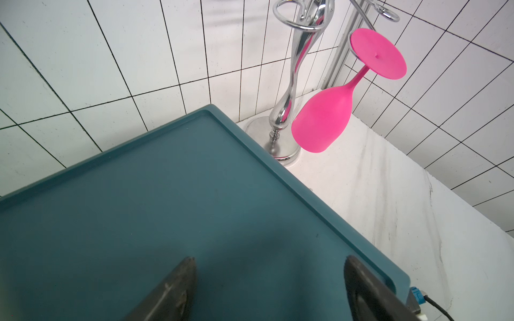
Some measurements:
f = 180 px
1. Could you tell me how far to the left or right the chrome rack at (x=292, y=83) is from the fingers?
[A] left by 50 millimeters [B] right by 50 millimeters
B
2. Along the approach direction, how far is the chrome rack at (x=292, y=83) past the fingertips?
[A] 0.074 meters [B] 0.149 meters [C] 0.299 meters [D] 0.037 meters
C
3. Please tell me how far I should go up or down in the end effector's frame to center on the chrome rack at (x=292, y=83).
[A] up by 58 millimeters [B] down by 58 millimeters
A
